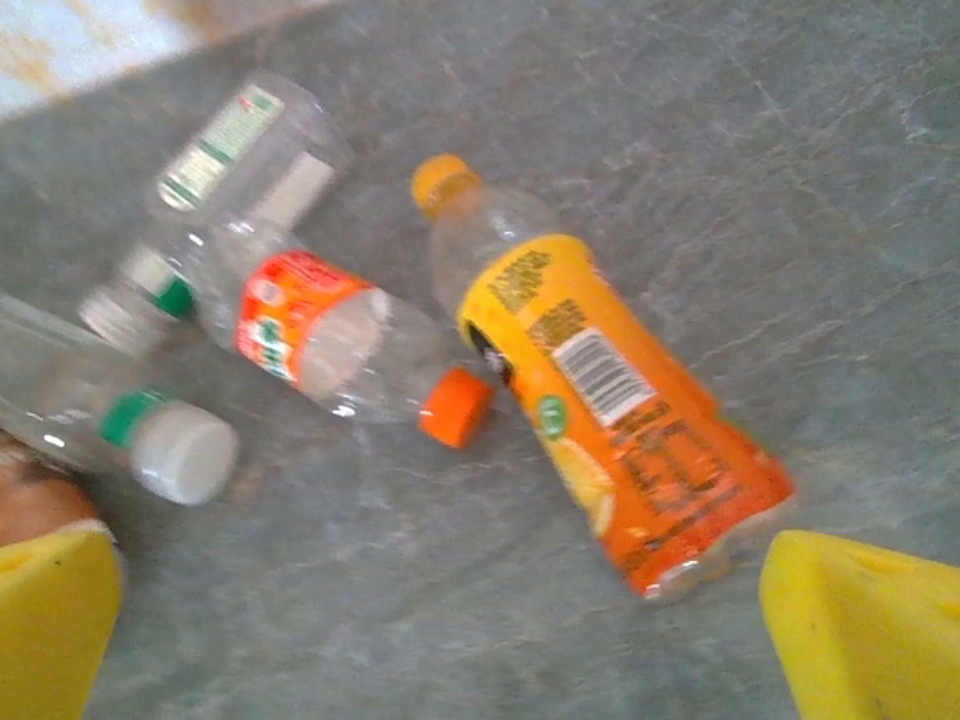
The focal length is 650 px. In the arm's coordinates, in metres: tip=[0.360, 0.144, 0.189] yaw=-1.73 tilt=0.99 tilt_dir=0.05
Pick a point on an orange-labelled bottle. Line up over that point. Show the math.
Orange-labelled bottle: at (609, 411)
Where the gripper would land: (579, 627)
Gap right in the image ~ 0.023 m
Gap up in the image ~ 0.060 m
Image right, in the arm's axes = (cos(yaw), sin(yaw)) = (cos(-1.73), sin(-1.73)) = (-0.159, -0.987)
Image up, in the arm's axes = (-sin(yaw), cos(yaw)) = (0.987, -0.159)
Move = gap right * image right + gap up * image up = 0.023 * (-0.159, -0.987) + 0.060 * (0.987, -0.159) = (0.056, -0.032) m
Target = tip + move = (0.360, 0.144) + (0.056, -0.032) = (0.416, 0.112) m
Length of the move = sqrt(0.056**2 + (-0.032)**2) = 0.064 m
Lined up before moving (within 0.02 m)? 0.064 >= 0.02, so no
